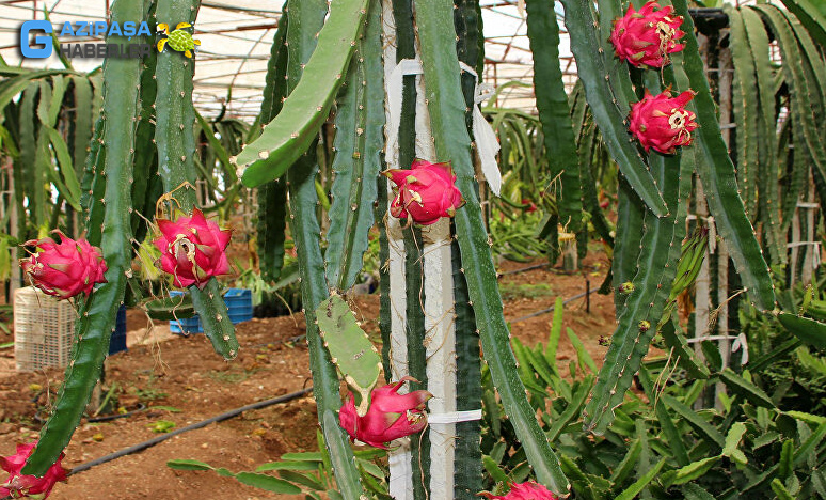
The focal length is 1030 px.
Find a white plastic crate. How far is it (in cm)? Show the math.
Position in the image: (42, 330)
Edges: (38, 290), (44, 368)
Size in the image = sqrt((44 - 38)^2 + (368 - 290)^2) = 78 px
Real size ≈ 29.0 cm
Depth = focal length * real size / size in the image = 1030 * 29.0 / 78 = 382.9 cm
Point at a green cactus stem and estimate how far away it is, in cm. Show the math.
Position in the image: (644, 286)
Edges: (602, 431), (656, 81)
Size in the image = sqrt((656 - 602)^2 + (431 - 81)^2) = 354 px
Real size ≈ 57.6 cm
Depth = focal length * real size / size in the image = 1030 * 57.6 / 354 = 167.6 cm
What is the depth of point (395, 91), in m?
1.626
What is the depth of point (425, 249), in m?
1.666
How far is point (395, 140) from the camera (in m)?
1.647
